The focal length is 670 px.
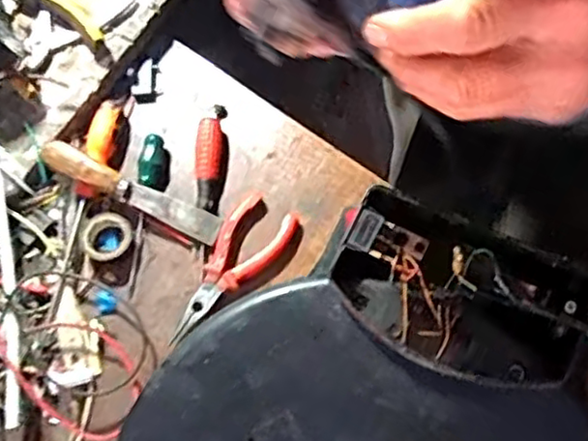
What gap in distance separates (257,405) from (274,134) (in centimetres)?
26.0

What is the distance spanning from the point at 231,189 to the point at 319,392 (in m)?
0.219

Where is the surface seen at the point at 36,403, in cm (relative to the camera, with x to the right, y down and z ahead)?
(-20.8, 14.8, 54.9)

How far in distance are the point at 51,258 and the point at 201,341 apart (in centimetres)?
19.8

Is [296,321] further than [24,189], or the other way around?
[24,189]

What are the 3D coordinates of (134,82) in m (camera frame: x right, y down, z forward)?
(-0.144, -0.125, 0.612)

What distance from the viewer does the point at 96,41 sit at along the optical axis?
1.945 feet

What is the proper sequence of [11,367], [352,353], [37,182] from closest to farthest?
[352,353], [11,367], [37,182]

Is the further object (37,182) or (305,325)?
(37,182)

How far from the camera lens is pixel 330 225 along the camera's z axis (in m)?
0.570

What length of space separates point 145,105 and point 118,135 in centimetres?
4.0

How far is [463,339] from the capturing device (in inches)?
16.97

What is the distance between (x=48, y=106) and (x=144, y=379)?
0.253m

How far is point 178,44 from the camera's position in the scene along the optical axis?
63.1cm

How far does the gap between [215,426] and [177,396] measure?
0.032 m

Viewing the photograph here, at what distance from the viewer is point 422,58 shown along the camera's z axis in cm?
27.8

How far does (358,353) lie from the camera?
0.439 m

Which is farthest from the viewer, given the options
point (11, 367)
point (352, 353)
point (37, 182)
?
point (37, 182)

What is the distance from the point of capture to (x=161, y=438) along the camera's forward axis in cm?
43.6

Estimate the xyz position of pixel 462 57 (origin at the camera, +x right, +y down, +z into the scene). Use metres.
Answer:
(0.069, -0.067, 0.270)

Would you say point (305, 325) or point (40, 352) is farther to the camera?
point (40, 352)

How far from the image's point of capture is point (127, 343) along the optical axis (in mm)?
565

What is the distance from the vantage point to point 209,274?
55.8 cm
